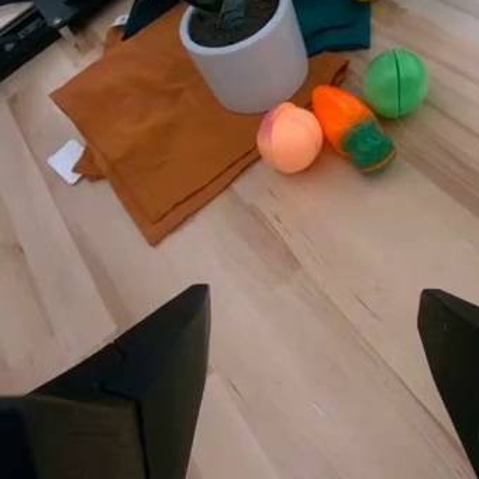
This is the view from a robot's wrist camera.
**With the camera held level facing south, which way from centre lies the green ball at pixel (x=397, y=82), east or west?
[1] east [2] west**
2

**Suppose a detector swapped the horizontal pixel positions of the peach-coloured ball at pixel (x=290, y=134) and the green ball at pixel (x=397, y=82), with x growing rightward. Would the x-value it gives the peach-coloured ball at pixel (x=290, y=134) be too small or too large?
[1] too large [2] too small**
1

